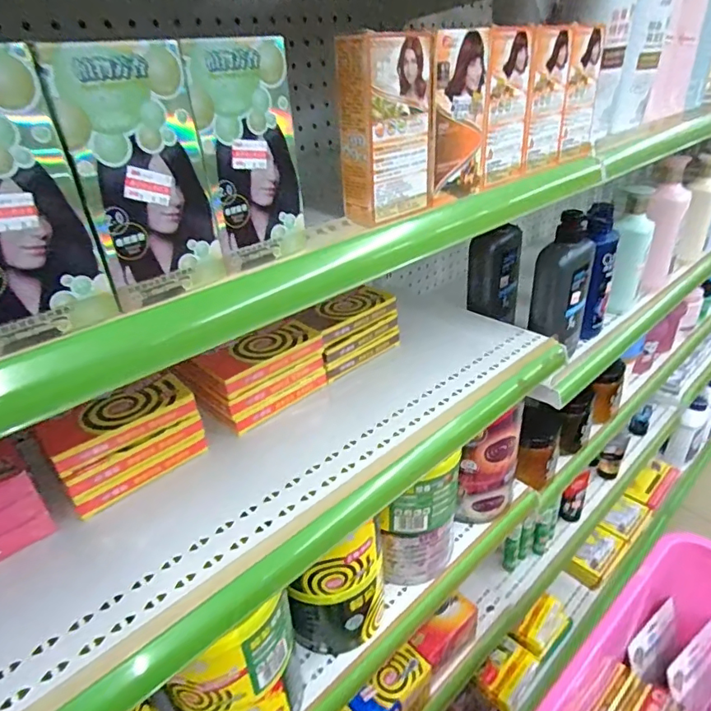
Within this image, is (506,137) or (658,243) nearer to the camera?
(506,137)

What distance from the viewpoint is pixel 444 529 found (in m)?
0.675

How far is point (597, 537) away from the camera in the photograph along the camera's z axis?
5.118 feet

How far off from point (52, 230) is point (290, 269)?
0.144 meters

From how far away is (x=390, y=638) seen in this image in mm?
637

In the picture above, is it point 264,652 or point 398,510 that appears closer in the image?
point 264,652

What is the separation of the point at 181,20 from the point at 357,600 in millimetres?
687

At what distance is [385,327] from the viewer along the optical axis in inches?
26.74

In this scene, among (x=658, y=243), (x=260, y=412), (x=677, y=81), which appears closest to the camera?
(x=260, y=412)

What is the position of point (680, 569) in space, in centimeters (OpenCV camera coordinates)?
(62.1, 40.9, 96.7)

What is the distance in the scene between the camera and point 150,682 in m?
0.355

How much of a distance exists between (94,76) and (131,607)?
0.356m

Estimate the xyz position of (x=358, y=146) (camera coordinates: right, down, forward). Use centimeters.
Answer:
(0.2, -14.6, 35.4)

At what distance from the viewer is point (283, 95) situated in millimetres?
300

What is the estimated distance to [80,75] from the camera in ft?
0.734

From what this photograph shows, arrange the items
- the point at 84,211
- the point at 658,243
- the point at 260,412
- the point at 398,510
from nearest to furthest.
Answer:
the point at 84,211 → the point at 260,412 → the point at 398,510 → the point at 658,243

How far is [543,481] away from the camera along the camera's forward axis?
86.3 centimetres

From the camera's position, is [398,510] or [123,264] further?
[398,510]

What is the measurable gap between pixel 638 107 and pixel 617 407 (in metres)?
0.616

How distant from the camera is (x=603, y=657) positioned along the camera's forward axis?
33.25 inches

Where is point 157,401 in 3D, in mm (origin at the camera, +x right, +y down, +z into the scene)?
(-192, 45, 491)

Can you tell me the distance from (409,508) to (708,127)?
0.799 meters

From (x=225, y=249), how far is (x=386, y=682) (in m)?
0.760
